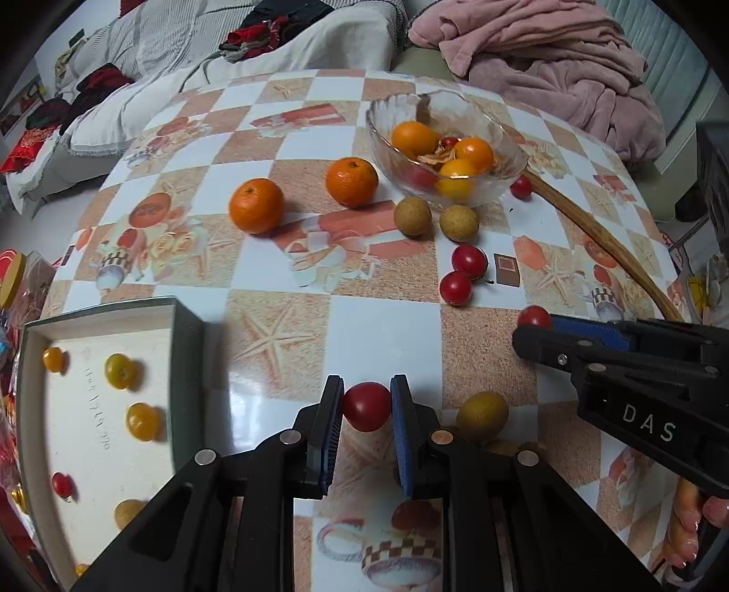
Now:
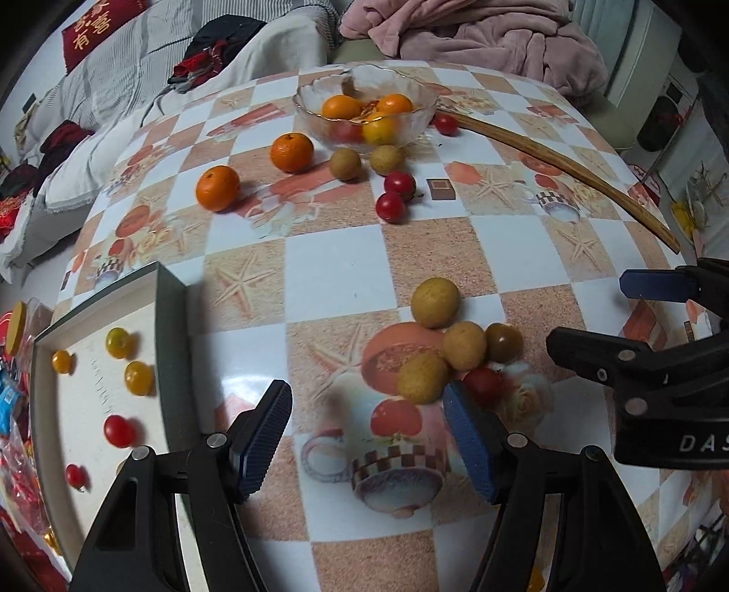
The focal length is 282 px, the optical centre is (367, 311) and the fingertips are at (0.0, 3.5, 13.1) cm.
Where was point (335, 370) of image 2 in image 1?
[367, 464]
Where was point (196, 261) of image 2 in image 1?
[218, 293]
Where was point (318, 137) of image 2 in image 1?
[384, 168]
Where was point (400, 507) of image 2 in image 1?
[401, 584]
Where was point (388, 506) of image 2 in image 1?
[390, 583]
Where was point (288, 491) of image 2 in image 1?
[299, 561]
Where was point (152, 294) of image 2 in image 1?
[166, 326]
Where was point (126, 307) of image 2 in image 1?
[133, 326]
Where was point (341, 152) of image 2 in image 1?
[413, 202]
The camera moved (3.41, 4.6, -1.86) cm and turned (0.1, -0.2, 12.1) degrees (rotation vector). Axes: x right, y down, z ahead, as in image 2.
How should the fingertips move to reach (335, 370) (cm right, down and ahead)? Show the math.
Same point in image 1: (367, 464)
Lens distortion: too large to triangulate
Depth ≈ 14.8 cm
Right of the camera = (x − centre x) × depth / focal length = (335 − 367) × 14.8 / 282 = -1.7 cm
Down from the camera = (y − centre y) × depth / focal length = (370 − 311) × 14.8 / 282 = 3.1 cm
Offset = (right, down, depth) − fingertips = (-1.7, 3.1, 14.8) − (0.0, 3.5, 13.1) = (-1.7, -0.4, 1.7) cm
Would the fingertips close on that exact spot? no
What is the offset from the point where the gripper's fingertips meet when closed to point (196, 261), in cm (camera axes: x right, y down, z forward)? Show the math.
Same point in image 1: (218, 293)
Lens distortion: too large to triangulate
Depth ≈ 18.1 cm
Right of the camera ≈ -12.9 cm
Down from the camera ≈ -3.7 cm
Offset = (right, down, depth) − fingertips = (-12.9, -3.7, 18.1) − (0.0, 3.5, 13.1) = (-12.9, -7.2, 5.0) cm
Would the fingertips close on that exact spot? no
